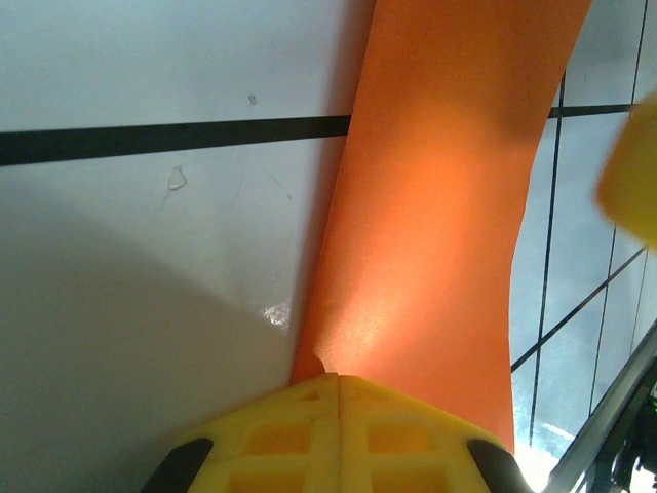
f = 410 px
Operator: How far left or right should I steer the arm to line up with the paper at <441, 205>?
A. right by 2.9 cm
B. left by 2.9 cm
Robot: A
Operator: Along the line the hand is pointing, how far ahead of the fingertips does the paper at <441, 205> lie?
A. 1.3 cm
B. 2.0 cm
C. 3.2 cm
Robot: C
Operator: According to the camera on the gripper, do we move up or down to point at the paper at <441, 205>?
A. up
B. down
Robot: A
